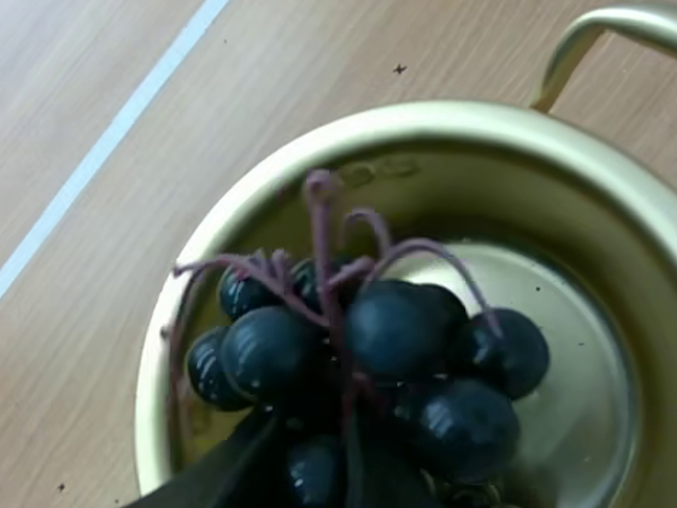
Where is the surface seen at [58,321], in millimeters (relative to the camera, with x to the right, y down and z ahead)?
(-138, 34, 279)

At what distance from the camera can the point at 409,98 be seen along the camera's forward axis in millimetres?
232

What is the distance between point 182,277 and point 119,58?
0.600ft

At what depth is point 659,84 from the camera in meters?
0.194

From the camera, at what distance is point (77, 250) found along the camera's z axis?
0.284 meters

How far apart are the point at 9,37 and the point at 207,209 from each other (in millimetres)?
183

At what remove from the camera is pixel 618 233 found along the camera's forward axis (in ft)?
0.446

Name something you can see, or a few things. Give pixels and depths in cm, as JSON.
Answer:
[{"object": "grapes", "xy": [396, 332], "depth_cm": 10.9}]

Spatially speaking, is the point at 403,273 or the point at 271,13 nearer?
the point at 403,273

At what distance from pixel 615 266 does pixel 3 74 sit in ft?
1.117

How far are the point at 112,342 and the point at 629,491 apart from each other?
0.225m

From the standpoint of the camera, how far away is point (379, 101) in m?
0.237

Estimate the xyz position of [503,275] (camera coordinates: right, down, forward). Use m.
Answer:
(0.060, 0.008, 0.198)

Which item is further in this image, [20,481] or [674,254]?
[20,481]

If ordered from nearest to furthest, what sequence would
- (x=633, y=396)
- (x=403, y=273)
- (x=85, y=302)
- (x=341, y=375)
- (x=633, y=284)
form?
1. (x=341, y=375)
2. (x=633, y=284)
3. (x=633, y=396)
4. (x=403, y=273)
5. (x=85, y=302)

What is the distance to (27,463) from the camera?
26.9 centimetres

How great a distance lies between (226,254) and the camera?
0.538 ft

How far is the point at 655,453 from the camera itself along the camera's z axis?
0.155 meters
